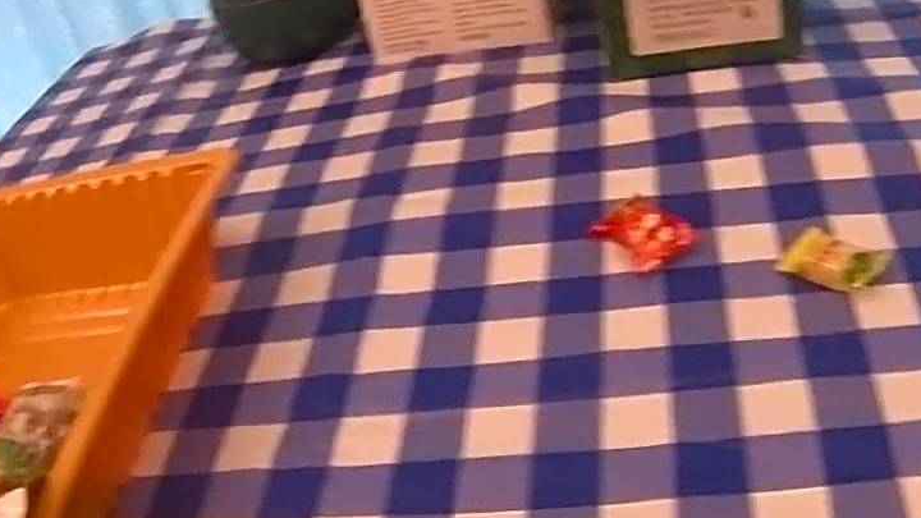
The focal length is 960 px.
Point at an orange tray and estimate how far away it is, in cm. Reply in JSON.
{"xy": [63, 278], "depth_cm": 51.4}
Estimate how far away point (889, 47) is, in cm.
57.3
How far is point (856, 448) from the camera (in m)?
0.354
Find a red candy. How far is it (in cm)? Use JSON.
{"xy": [654, 232], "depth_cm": 45.2}
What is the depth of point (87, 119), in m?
0.714
